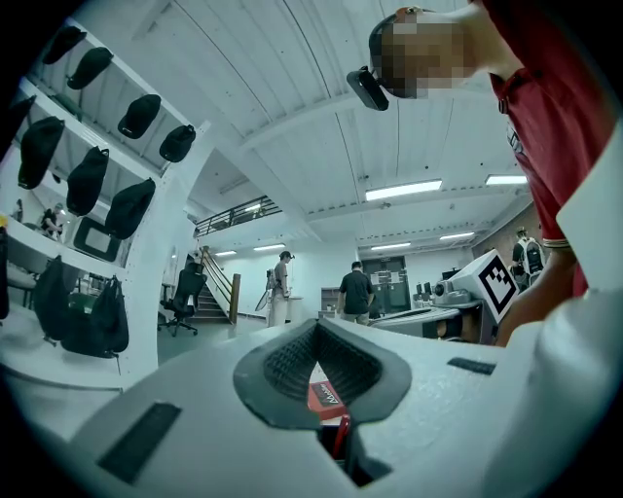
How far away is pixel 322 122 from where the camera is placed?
1472 millimetres

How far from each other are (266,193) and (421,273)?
215.34 inches

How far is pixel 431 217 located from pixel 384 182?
215.2 cm

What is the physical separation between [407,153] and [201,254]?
630.9 centimetres

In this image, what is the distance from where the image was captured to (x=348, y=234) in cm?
422.6

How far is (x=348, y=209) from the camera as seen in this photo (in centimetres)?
303.9

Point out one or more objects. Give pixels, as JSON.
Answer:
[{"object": "red box", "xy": [326, 396]}]

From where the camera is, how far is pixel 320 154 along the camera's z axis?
6.334 ft

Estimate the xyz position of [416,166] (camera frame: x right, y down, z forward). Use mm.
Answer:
(1684, -1343, 1945)

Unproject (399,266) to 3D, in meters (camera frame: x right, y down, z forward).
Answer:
(3.182, 0.652, 4.972)

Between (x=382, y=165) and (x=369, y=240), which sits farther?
(x=369, y=240)

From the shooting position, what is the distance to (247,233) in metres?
4.407

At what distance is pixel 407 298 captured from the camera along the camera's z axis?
455.4cm

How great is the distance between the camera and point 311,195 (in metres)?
2.790

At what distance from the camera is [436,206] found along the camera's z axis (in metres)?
2.812

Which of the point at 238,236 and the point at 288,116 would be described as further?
the point at 238,236

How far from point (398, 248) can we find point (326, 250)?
272.3cm

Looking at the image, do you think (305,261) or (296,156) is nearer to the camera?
(296,156)
